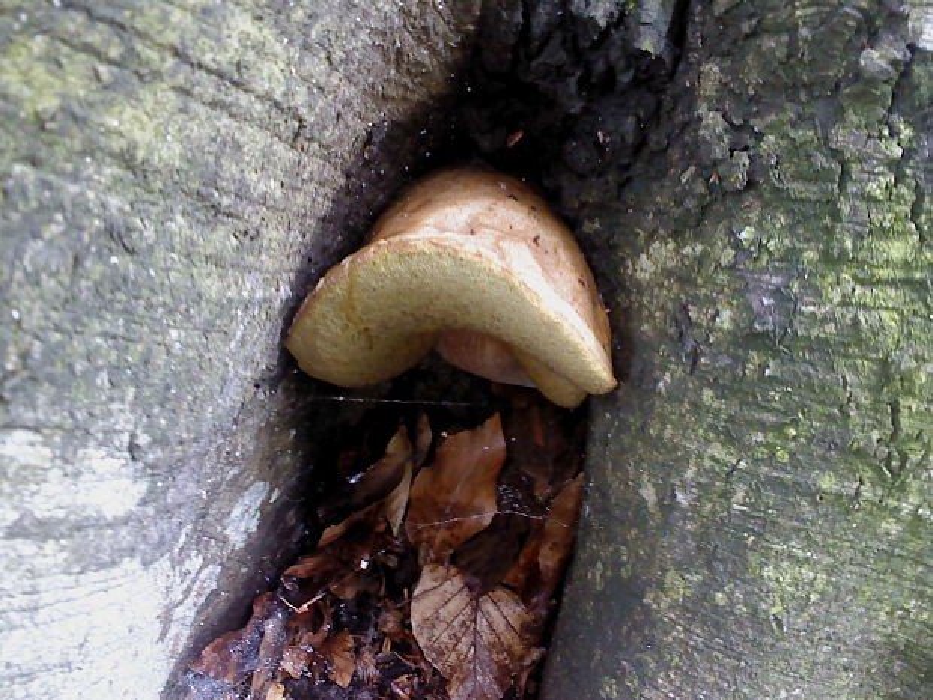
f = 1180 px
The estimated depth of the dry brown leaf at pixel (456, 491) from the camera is 48 centimetres.
